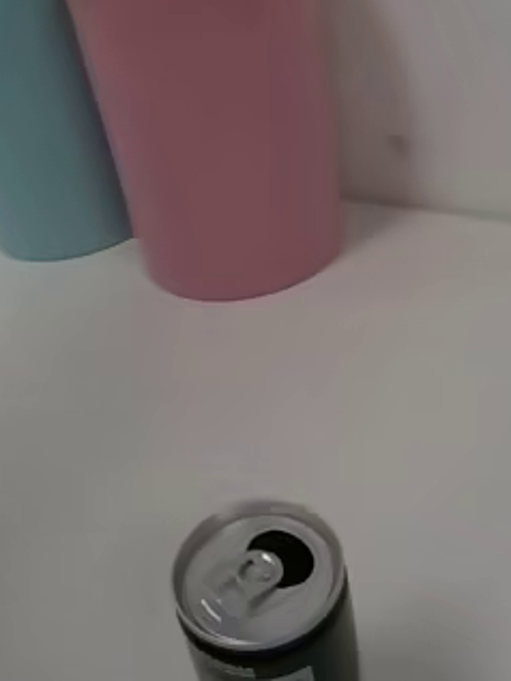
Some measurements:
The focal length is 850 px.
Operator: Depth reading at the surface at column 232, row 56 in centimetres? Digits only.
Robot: 47.2
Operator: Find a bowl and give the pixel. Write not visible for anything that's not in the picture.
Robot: not visible
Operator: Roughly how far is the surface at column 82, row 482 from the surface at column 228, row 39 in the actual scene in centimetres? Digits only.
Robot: 25.6
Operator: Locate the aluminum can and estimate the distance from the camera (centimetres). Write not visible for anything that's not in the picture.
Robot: column 271, row 662, 24.2 centimetres
